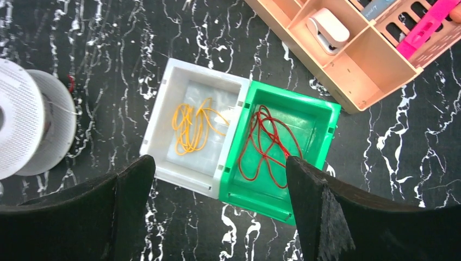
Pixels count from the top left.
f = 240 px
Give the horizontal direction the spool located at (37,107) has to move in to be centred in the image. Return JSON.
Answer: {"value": "right"}
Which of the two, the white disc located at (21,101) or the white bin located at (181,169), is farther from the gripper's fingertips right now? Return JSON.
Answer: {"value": "white disc"}
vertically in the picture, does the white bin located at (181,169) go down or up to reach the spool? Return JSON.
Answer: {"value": "up"}
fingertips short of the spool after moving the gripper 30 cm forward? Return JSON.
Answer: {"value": false}
